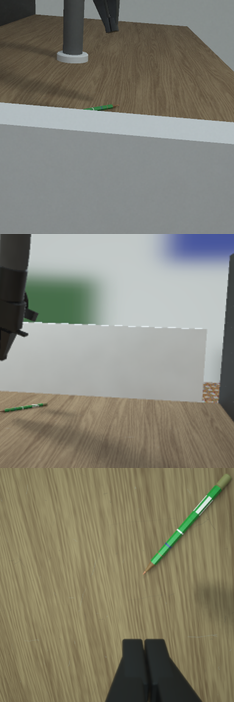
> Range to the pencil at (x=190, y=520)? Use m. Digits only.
0.197
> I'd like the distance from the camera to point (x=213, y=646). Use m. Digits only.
0.223
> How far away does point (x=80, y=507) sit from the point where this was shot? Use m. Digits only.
0.241
